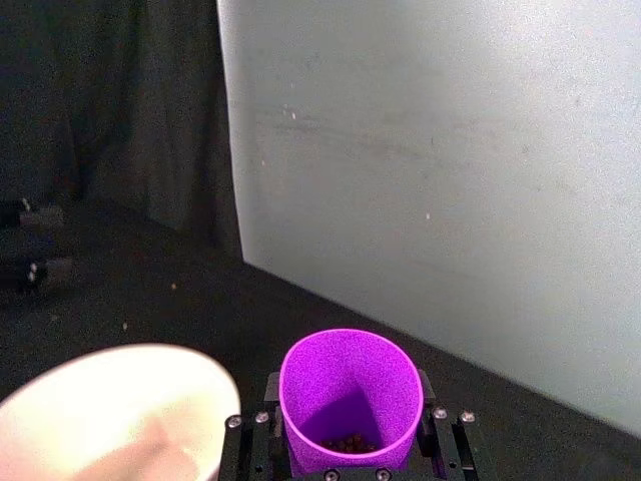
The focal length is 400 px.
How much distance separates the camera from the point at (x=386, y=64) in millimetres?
672

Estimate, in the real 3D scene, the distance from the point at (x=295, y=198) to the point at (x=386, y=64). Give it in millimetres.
339

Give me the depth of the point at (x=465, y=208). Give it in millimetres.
658

